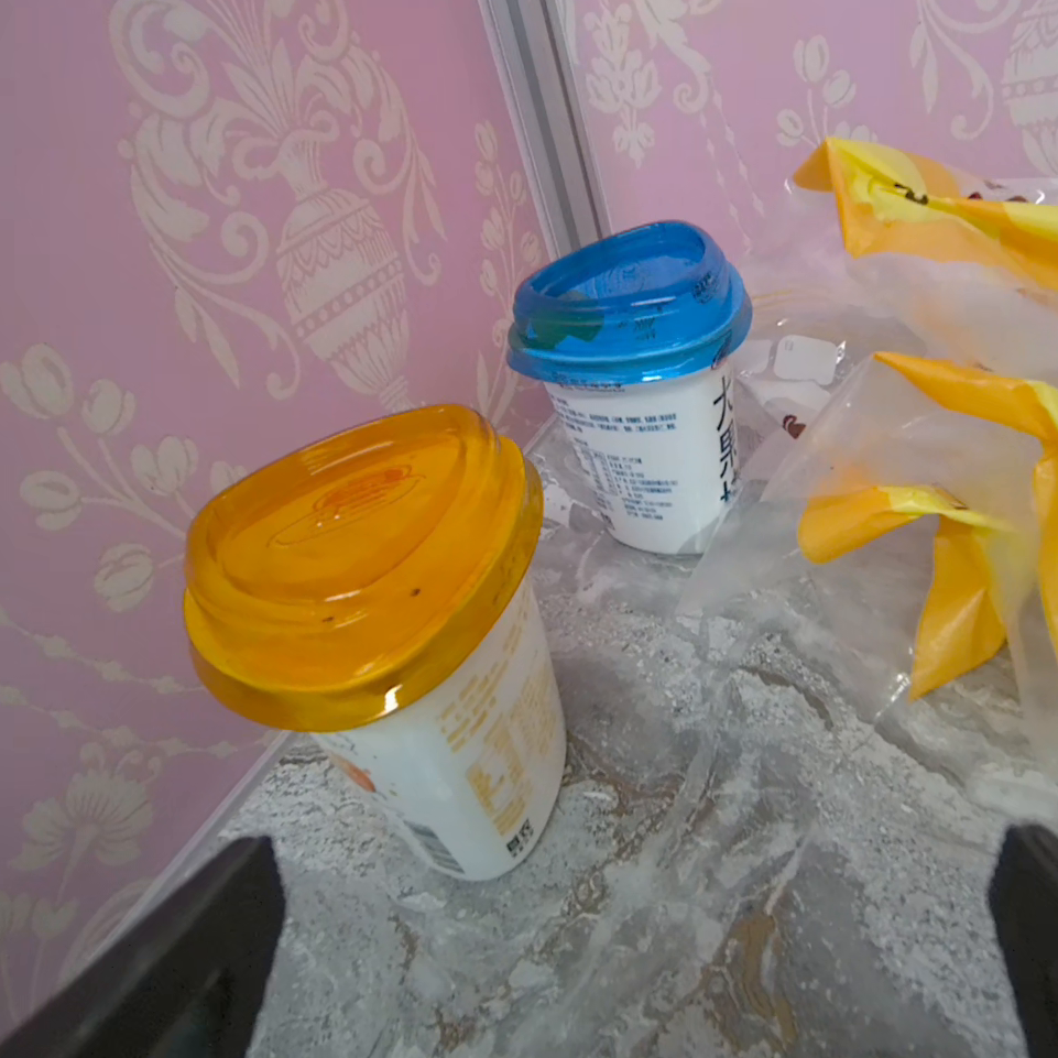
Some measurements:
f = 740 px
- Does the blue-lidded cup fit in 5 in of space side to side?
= yes
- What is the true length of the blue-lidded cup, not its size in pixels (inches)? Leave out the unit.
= 4.5
